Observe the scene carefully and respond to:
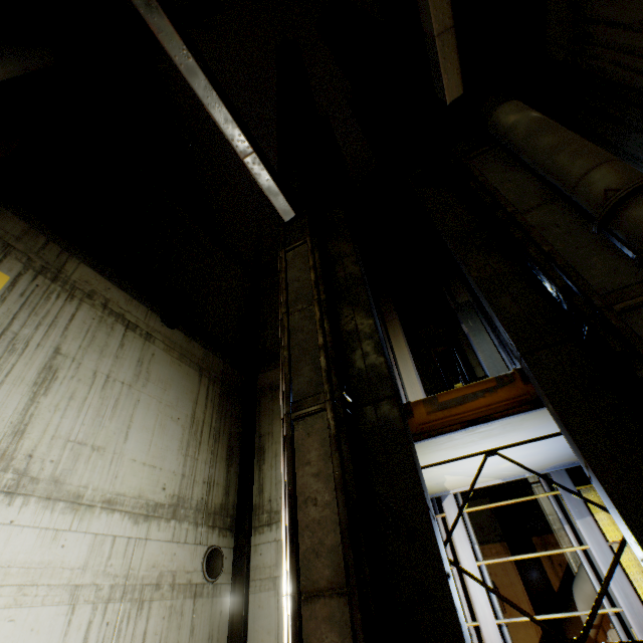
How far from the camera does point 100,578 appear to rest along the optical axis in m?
6.42

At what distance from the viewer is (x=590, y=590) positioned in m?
5.82

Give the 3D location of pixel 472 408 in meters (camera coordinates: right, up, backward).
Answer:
(1.61, -0.92, -3.41)

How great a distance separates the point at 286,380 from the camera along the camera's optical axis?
3768mm

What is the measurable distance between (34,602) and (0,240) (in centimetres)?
710

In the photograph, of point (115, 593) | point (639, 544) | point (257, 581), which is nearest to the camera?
point (639, 544)

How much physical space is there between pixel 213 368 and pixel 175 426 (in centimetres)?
288

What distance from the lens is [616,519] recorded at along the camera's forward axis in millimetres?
2307

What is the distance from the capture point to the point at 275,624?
27.0 feet

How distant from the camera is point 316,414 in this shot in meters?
3.38

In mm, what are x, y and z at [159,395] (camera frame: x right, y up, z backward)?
(-4708, -2143, -9328)

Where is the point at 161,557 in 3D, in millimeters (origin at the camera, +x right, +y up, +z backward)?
(-3810, -5602, -7645)

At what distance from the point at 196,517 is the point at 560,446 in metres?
8.93

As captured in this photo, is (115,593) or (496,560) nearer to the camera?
(496,560)

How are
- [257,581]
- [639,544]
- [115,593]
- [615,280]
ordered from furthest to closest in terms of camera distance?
1. [257,581]
2. [115,593]
3. [615,280]
4. [639,544]

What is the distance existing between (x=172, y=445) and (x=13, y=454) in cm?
363

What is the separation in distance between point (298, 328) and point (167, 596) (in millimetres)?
7739

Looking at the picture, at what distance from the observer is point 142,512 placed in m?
7.63

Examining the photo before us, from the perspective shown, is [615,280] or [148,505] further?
[148,505]

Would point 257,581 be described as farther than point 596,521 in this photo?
Yes

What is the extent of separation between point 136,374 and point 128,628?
5462mm

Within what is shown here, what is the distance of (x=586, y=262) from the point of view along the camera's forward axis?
9.73 ft

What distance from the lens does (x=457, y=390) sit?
364 centimetres
